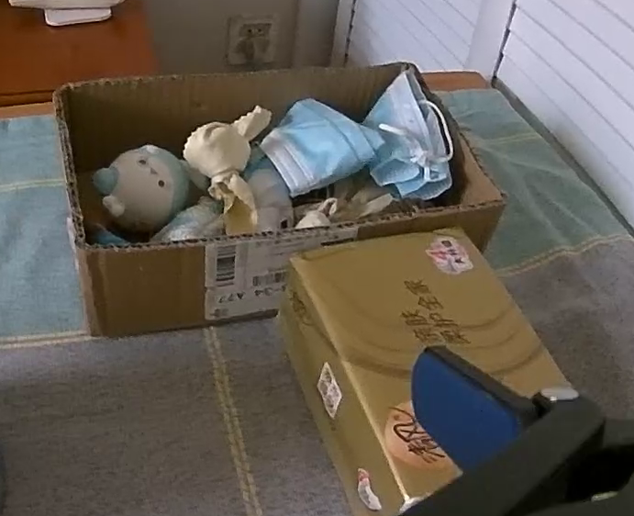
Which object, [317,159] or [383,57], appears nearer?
[317,159]

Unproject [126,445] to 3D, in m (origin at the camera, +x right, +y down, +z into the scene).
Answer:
(-0.084, 0.087, 0.296)

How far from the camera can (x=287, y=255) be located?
0.326 metres

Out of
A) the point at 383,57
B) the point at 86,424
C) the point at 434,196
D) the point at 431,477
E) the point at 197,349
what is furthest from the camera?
the point at 383,57

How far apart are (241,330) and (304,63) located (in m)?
0.848

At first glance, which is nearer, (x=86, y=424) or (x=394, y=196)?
(x=86, y=424)

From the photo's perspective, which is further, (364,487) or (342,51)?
(342,51)

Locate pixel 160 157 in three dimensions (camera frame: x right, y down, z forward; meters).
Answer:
(-0.083, -0.053, 0.355)

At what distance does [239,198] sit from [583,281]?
0.219 meters

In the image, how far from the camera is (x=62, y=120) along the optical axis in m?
0.339

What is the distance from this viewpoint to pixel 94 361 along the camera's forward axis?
0.325 metres

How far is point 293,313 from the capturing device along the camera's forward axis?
12.68 inches

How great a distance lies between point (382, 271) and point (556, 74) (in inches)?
12.87

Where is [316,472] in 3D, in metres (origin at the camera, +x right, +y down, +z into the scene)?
(0.002, 0.097, 0.302)

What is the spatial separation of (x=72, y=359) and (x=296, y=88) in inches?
8.41

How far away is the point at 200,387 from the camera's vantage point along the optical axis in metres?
0.324

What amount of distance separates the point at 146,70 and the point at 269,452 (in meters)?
0.454

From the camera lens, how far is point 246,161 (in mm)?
372

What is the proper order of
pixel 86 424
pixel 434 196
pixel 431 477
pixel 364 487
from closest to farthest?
pixel 431 477
pixel 364 487
pixel 86 424
pixel 434 196

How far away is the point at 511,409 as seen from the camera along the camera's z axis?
10.5cm

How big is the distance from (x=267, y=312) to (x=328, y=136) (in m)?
0.101

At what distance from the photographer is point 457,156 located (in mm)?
397

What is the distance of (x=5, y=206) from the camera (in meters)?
0.391
